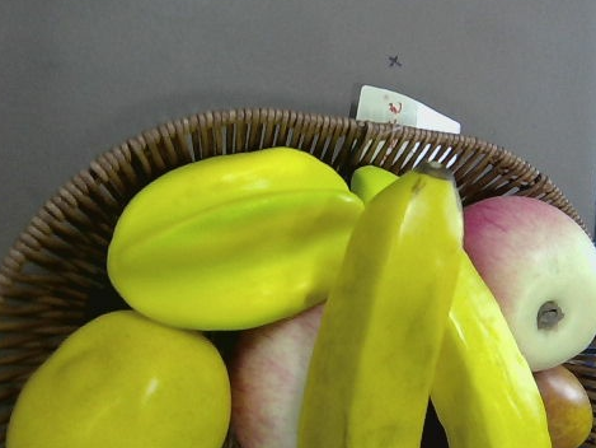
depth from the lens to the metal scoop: Not in the image
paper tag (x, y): column 407, row 110
